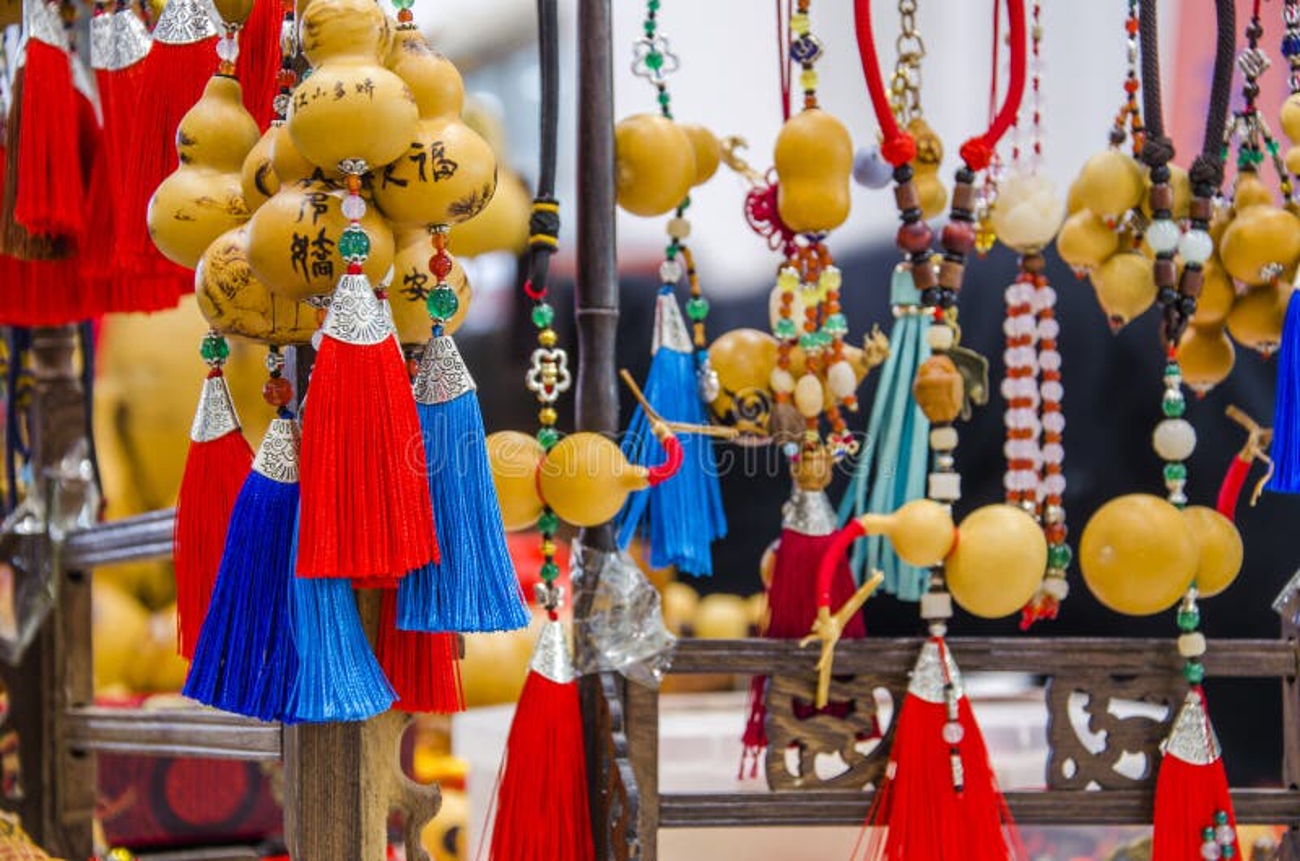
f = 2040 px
[request] Which is farther away in this picture, the blue tassel at [894, 449] or the red tassel at [363, 450]?
[reply] The blue tassel
[request] What depth does the camera see the wooden bar at [173, 733] at? [centimetres]
[reply] About 60.3 cm
[request] For this image, determine the depth of the painted gourd ornament at [434, 147]. [centimetres]
[reply] About 48.8 cm
[request] I want to know how far the painted gourd ornament at [434, 147] is from the blue tassel at [894, 449]. [centimetres]
[reply] About 23.7 cm
